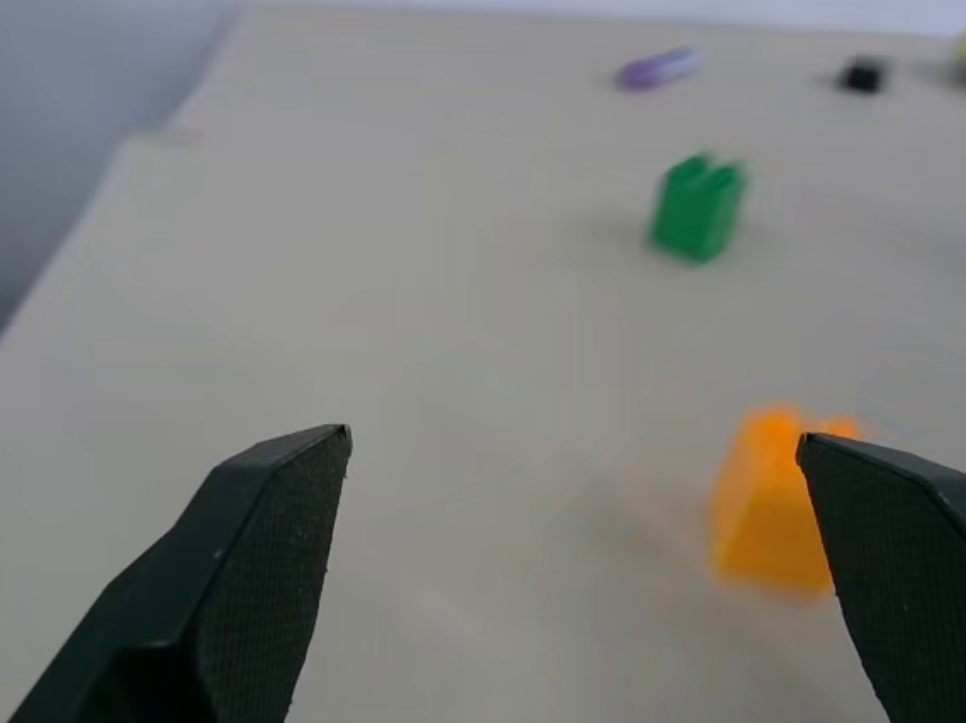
Operator: Suppose the orange-yellow cube near (x=751, y=550) and the green cube near (x=702, y=194) were aligned directly in front of the lens, one behind the other. Which would be hidden, the green cube near (x=702, y=194) or the orange-yellow cube near (x=751, y=550)?
Robot: the green cube
Operator: If a portrait-mode effect kept the foreground crisp and blurred the background, which of the orange-yellow cube near (x=751, y=550) or the green cube near (x=702, y=194) would end up sharper?
Robot: the orange-yellow cube
